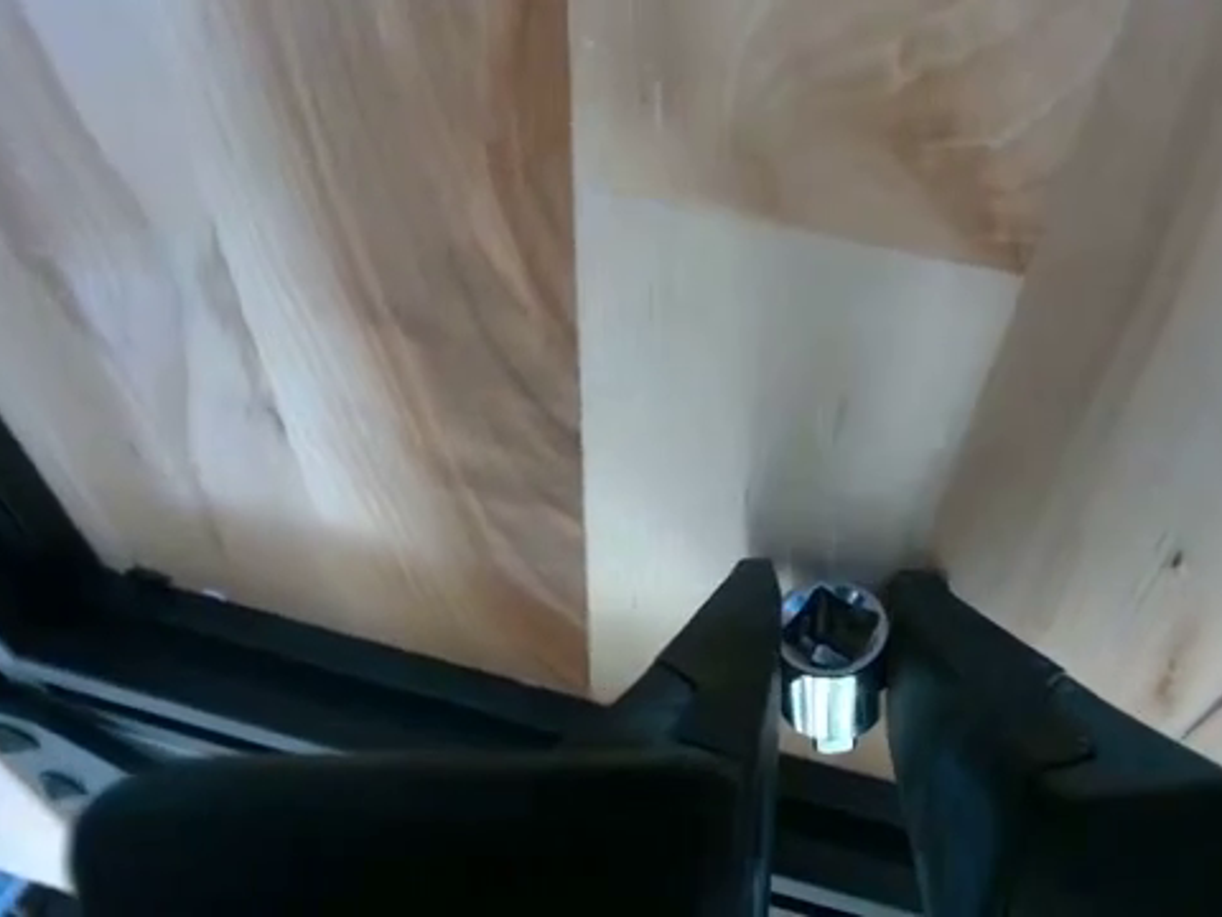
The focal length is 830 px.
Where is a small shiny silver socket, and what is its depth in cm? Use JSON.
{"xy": [826, 632], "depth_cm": 9.9}
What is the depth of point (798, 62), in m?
0.066
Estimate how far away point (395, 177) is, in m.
0.081
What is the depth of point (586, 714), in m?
0.135
